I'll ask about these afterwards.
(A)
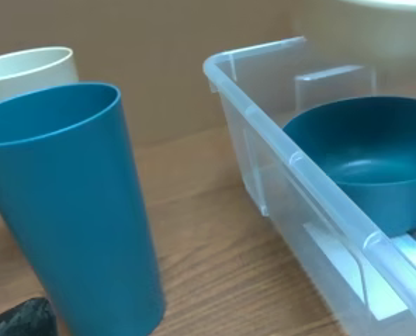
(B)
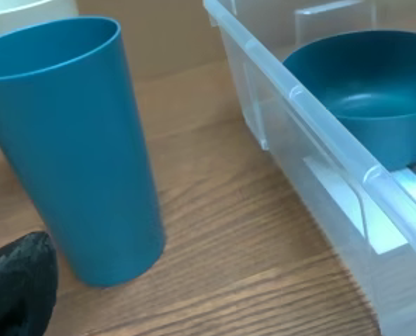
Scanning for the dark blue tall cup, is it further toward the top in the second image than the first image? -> yes
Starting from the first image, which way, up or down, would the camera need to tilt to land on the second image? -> down
